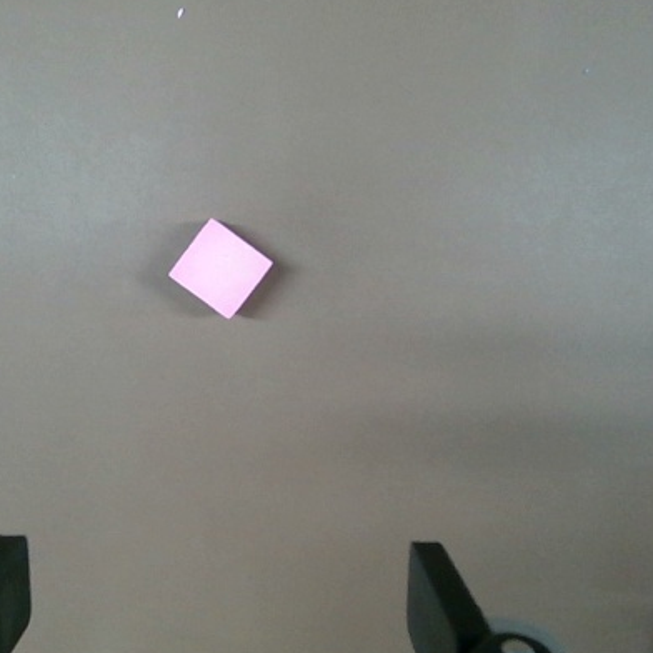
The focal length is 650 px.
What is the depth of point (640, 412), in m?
0.61
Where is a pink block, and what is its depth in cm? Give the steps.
Location: (219, 267)
Edge pixels: (190, 246), (250, 291)
Size in pixels = √((250 - 190)² + (291 - 246)²) = 75 px
True size ≈ 6.2 cm
Depth = focal length · true size / size in pixels = 650 · 6.2 / 75 = 53.7 cm
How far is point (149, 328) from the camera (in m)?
0.60
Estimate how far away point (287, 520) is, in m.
0.62
